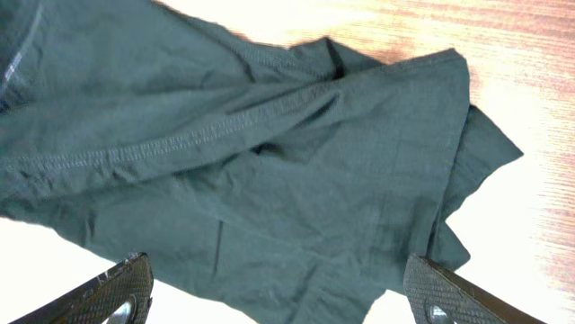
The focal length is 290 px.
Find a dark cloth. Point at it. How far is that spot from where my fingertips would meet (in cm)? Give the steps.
Where the fingertips would meet: pixel (284, 268), depth ~ 9.5 cm
Dark cloth: pixel (272, 165), depth ~ 24.6 cm
Forward = object depth - fingertip depth = 24.6 - 9.5 = 15.1 cm
Right of the fingertips ~ -1.0 cm
Down from the fingertips ~ -3.1 cm
Distance = sqrt(forward**2 + right**2 + down**2) = sqrt(15.1**2 + (-1.0)**2 + (-3.1)**2) = 15.4 cm
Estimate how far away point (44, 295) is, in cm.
31.9
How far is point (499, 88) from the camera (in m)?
0.247
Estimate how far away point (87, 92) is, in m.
0.257
